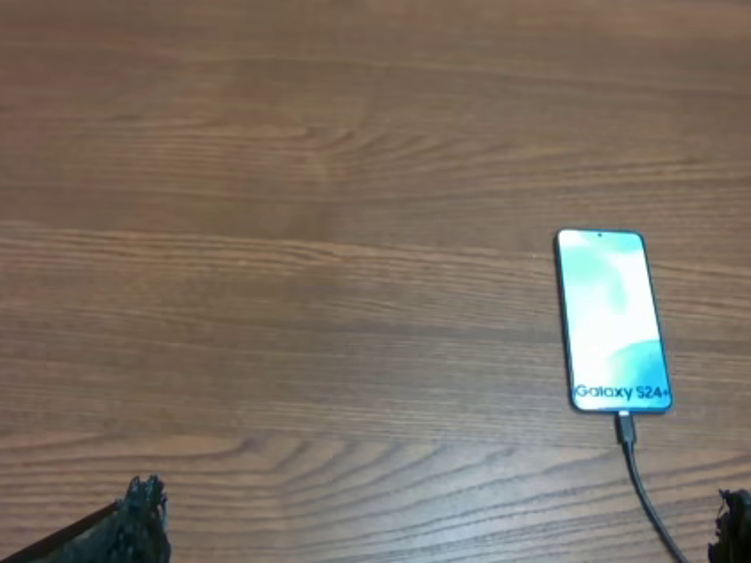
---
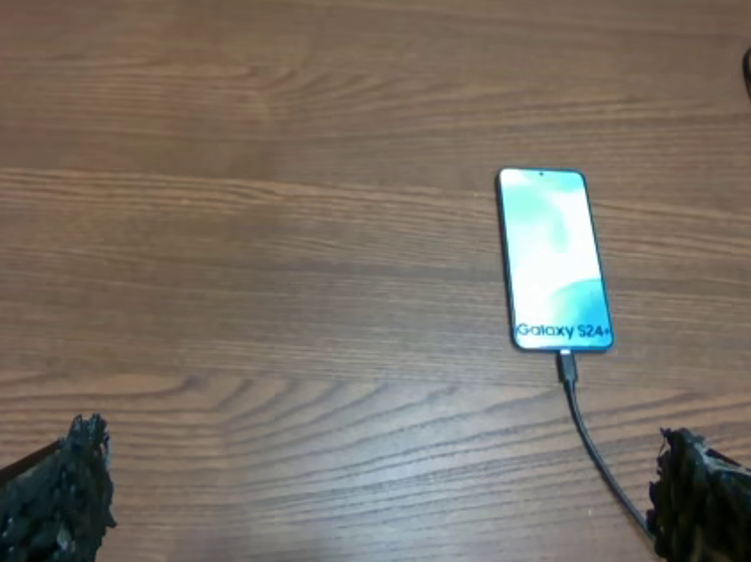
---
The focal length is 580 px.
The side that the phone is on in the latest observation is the right.
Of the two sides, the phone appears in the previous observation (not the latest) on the right.
